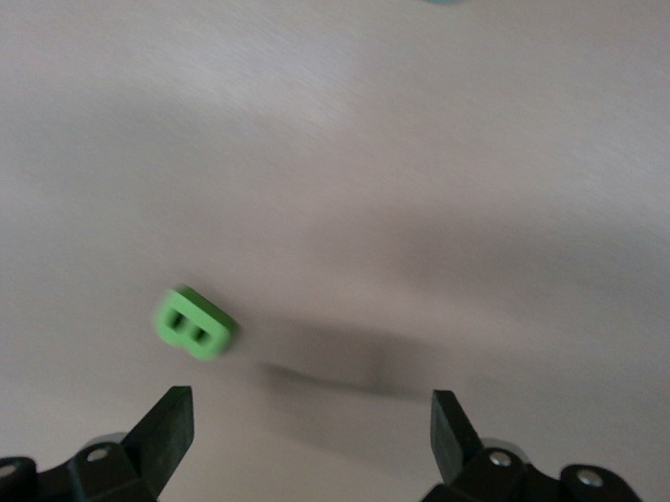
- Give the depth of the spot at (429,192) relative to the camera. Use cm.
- roughly 15.3 cm
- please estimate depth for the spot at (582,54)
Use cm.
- roughly 13.5 cm
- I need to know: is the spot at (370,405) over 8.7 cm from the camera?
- yes
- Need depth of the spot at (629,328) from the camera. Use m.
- roughly 0.153 m
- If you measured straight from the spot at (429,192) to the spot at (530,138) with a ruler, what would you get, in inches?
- roughly 1.6 in
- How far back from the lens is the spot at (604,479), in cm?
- roughly 9.4 cm
